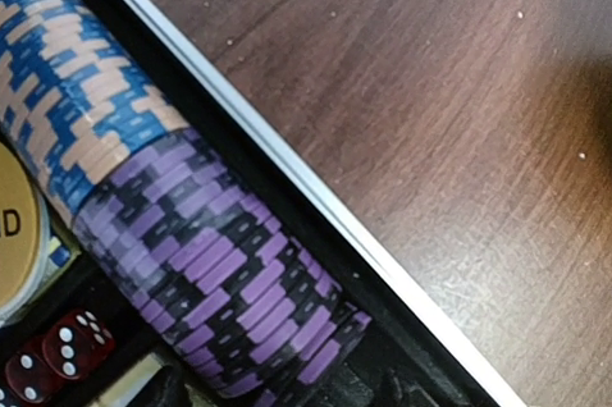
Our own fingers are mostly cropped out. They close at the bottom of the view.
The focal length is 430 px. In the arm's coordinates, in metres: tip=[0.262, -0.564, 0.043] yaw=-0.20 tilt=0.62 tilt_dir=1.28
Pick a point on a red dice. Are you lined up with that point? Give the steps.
Red dice: at (67, 346)
Spot straight below the gripper: (280, 388)
Error right in the image ≈ -0.055 m
Error up in the image ≈ 0.006 m
Image right, in the arm's axes = (cos(yaw), sin(yaw)) = (cos(-0.20), sin(-0.20)) = (0.980, -0.199)
Image up, in the arm's axes = (-sin(yaw), cos(yaw)) = (0.199, 0.980)
Move = error right × image right + error up × image up = -0.055 × (0.980, -0.199) + 0.006 × (0.199, 0.980) = (-0.053, 0.017) m
Target = tip + move = (0.262, -0.564) + (-0.053, 0.017) = (0.209, -0.547) m
Length of the move = √((-0.053)² + 0.017²) = 0.056 m
Lined up (within 0.02 m)? 0.056 ≥ 0.02, so no
